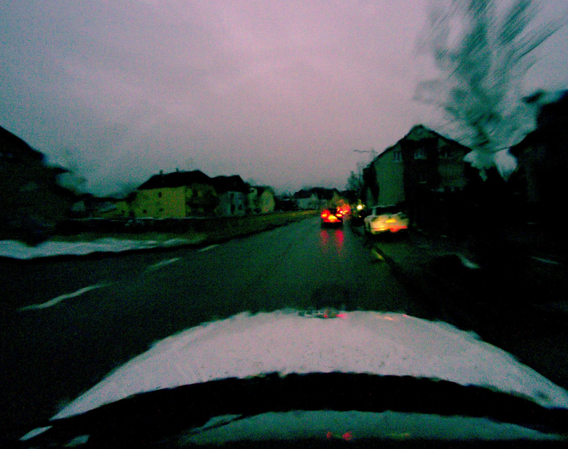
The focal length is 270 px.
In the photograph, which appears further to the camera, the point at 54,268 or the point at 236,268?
the point at 54,268

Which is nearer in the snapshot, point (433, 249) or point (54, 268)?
point (54, 268)

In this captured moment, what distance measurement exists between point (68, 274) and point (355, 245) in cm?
875

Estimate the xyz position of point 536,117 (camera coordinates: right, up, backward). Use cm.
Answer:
(396, 165, -376)

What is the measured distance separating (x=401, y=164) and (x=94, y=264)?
30.6 metres

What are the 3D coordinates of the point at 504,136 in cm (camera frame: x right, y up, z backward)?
(370, 145, -410)

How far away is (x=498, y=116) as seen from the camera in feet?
13.5

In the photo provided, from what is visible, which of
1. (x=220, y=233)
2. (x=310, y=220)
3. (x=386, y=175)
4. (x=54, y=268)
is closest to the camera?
(x=54, y=268)

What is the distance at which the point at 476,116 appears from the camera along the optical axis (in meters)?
3.89

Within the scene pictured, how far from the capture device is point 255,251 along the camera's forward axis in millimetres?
9973

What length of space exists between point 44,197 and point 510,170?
51598 millimetres

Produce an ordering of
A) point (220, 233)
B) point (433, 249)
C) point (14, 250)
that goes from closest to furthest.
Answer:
1. point (433, 249)
2. point (14, 250)
3. point (220, 233)

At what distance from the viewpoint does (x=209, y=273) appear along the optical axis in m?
6.93

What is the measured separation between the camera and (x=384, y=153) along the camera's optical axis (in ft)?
103

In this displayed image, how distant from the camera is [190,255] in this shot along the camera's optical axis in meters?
9.69

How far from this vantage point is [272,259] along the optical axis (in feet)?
27.8

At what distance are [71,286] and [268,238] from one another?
29.8 feet

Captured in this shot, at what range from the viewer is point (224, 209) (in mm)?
65560

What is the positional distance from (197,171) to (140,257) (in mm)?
50504

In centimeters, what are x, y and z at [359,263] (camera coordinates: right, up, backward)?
(218, -109, -764)

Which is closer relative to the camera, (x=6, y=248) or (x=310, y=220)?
(x=6, y=248)

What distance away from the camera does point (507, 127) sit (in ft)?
12.8

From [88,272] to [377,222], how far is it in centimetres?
1071
